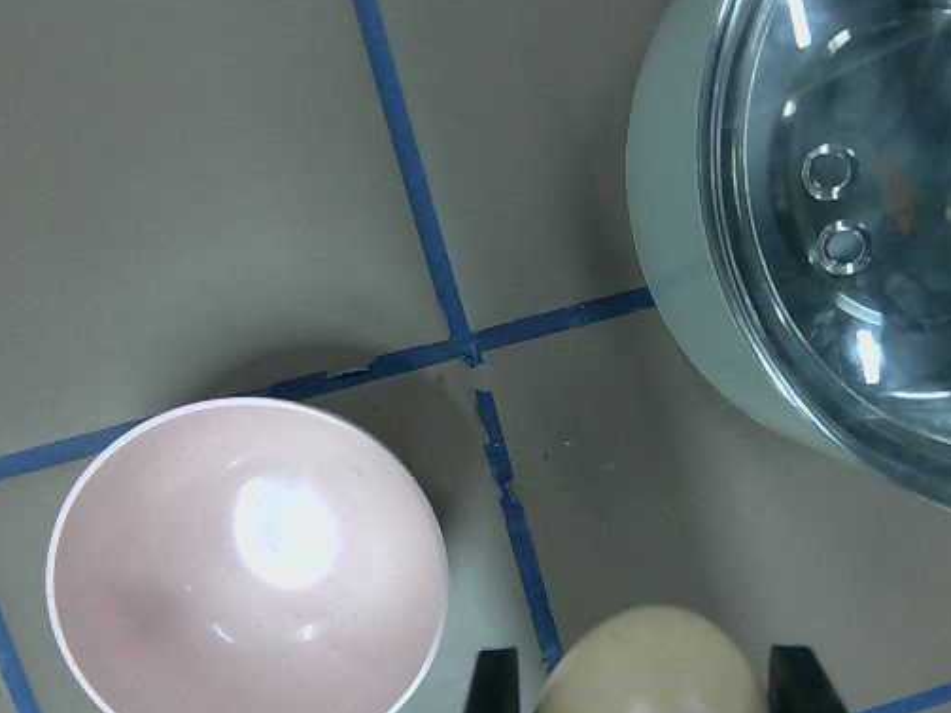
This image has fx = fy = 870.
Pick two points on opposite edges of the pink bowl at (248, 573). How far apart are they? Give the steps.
True span ≈ 14.8 cm
Edge pixels: (46, 584), (447, 584)
Apparent span = 447 - 46 = 401 px
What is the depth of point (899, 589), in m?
0.44
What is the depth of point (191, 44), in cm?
36.4
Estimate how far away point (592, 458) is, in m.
0.41
